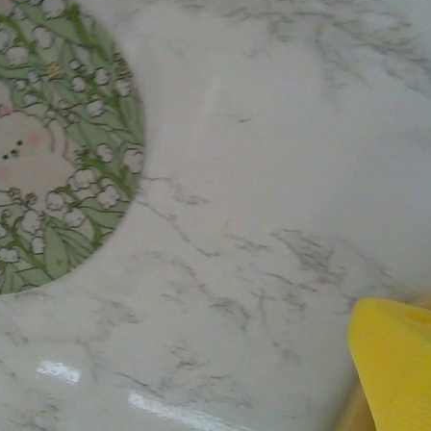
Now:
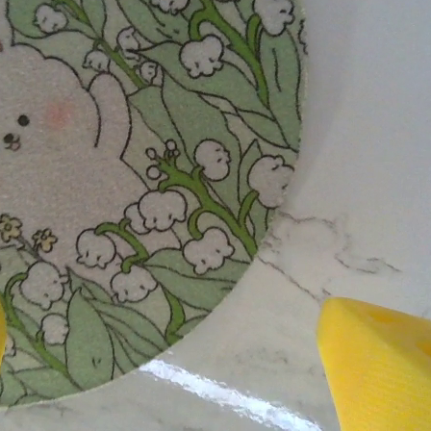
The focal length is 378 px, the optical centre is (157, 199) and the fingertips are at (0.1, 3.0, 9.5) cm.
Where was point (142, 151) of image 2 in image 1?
[73, 152]
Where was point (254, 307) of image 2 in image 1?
[137, 227]
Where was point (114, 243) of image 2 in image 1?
[63, 197]
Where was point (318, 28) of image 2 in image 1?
[144, 91]
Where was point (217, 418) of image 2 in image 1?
[127, 294]
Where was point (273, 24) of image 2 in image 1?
[123, 92]
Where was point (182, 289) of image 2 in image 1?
[98, 218]
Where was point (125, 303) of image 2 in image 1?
[71, 228]
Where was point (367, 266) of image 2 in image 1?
[191, 200]
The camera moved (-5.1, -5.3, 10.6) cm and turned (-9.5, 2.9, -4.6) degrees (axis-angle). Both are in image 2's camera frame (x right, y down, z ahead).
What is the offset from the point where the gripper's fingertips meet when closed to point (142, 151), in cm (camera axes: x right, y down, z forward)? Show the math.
Match in image 1: (73, 152)
Lens distortion: small
With the camera's turn undone = (73, 152) rotated by (9.5, -2.9, 4.6) degrees = (56, 78)
Shift in x = 56 - 142 = -86 px
Pixels from centre = 56 - 157 = -101 px
Depth = (focal length × move right - pixels from centre × move ahead) / shift = (378 × (-5.1) - (-101) × 10.6) / (-86) = (-1927.8 - (-1070.6)) / (-86) = -857.2 / (-86) = 10.0 cm
Right of the camera = (x - centre x) × depth / focal length = (142 - 157) × 10.0 / 378 = -0.4 cm
Down from the camera = (y - centre y) × depth / focal length = (151 - 199) × 10.0 / 378 = -1.3 cm
From the fingertips = (right, down, depth) - fingertips = (-0.4, -1.3, 10.0) - (0.1, 3.0, 9.5) = (-0.5, -4.3, 0.5) cm
Would the fingertips close on that exact spot? no
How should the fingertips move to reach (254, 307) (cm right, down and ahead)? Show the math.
Match in image 1: (137, 227)
Lens distortion: small
With the camera's turn undone = (137, 227) rotated by (9.5, -2.9, 4.6) degrees = (118, 162)
Shift in y = 162 - 307 = -145 px
Pixels from centre = 162 - 199 = -37 px
Depth = (focal length × move down - pixels from centre × move ahead) / shift = (378 × (-5.3) - (-37) × 10.6) / (-145) = (-2003.4 - (-392.2)) / (-145) = -1611.2 / (-145) = 11.1 cm
Right of the camera = (x - centre x) × depth / focal length = (254 - 157) × 11.1 / 378 = 2.8 cm
Down from the camera = (y - centre y) × depth / focal length = (307 - 199) × 11.1 / 378 = 3.2 cm
From the fingertips = (right, down, depth) - fingertips = (2.8, 3.2, 11.1) - (0.1, 3.0, 9.5) = (2.7, 0.2, 1.6) cm
Would the fingertips close on that exact spot? maybe
